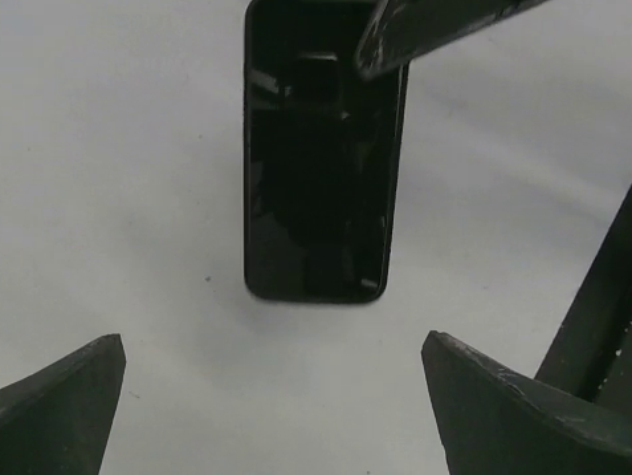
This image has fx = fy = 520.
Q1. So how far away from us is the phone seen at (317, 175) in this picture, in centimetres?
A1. roughly 26.0 cm

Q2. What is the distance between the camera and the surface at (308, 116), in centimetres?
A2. roughly 25.4 cm

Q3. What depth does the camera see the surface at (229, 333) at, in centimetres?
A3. roughly 39.4 cm

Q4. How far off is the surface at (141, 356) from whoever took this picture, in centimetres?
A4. roughly 38.4 cm

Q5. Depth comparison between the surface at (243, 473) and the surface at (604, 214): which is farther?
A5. the surface at (604, 214)

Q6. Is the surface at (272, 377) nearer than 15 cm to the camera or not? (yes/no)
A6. no

